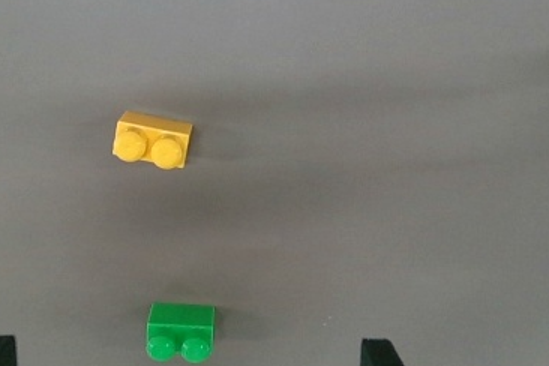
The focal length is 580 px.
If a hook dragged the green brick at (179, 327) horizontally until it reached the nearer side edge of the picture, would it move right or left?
Left
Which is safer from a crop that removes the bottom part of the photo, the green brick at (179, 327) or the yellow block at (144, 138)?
The yellow block
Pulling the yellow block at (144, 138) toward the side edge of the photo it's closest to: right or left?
Left
